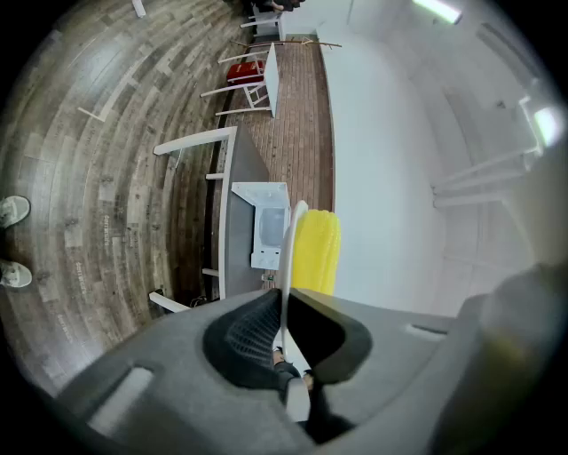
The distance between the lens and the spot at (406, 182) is 1.13 m.
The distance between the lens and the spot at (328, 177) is 1.33 m.
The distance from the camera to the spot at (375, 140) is 1.15 m.
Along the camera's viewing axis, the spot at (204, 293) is 1.41 m out.
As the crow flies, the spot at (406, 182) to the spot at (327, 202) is 0.94 m.
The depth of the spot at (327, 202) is 1.34 m.
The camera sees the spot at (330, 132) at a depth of 1.32 m.
